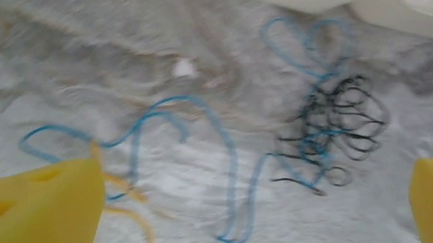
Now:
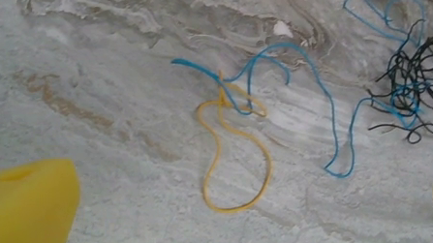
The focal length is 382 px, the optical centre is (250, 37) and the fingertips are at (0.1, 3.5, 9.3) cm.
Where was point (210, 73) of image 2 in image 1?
[85, 137]
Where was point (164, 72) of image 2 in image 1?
[18, 144]
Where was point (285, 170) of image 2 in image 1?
out of view
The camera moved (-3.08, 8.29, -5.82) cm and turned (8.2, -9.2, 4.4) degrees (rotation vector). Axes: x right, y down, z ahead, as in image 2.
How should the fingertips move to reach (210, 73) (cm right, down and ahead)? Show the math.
Match in image 1: (85, 137)
Lens distortion: small
Without the rotation = (85, 137) rotated by (-8.2, 9.2, -4.4) degrees = (157, 201)
Shift in y = 201 - 73 = 128 px
Pixels from centre = 201 - 37 = 164 px
Depth = (focal length * move down - pixels from centre * move ahead) / shift = (382 * 8.29 - 164 * (-5.82)) / 128 = (3166.78 - (-954.48)) / 128 = 4121.26 / 128 = 32.2 cm
Right of the camera = (x - centre x) * depth / focal length = (210 - 250) * 32.2 / 382 = -3.4 cm
Down from the camera = (y - centre y) * depth / focal length = (73 - 37) * 32.2 / 382 = 3.0 cm
From the fingertips = (right, down, depth) - fingertips = (-3.4, 3.0, 32.2) - (0.1, 3.5, 9.3) = (-3.5, -0.5, 22.9) cm
Between the fingers? no
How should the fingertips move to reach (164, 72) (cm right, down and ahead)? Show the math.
Match in image 1: (18, 144)
Lens distortion: small
Without the rotation = (18, 144) rotated by (-8.2, 9.2, -4.4) degrees = (96, 210)
Shift in y = 210 - 72 = 138 px
Pixels from centre = 210 - 37 = 173 px
Depth = (focal length * move down - pixels from centre * move ahead) / shift = (382 * 8.29 - 173 * (-5.82)) / 138 = (3166.78 - (-1006.86)) / 138 = 4173.64 / 138 = 30.2 cm
Right of the camera = (x - centre x) * depth / focal length = (164 - 250) * 30.2 / 382 = -6.8 cm
Down from the camera = (y - centre y) * depth / focal length = (72 - 37) * 30.2 / 382 = 2.8 cm
From the fingertips = (right, down, depth) - fingertips = (-6.8, 2.8, 30.2) - (0.1, 3.5, 9.3) = (-6.9, -0.7, 20.9) cm
Between the fingers? no
